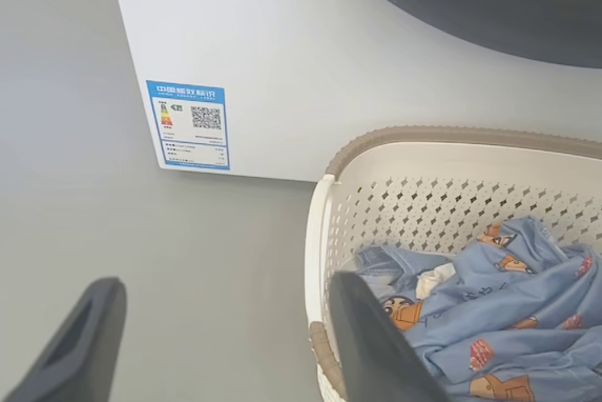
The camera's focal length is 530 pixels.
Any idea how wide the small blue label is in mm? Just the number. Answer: 65
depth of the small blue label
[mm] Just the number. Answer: 450
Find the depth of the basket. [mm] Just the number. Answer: 428
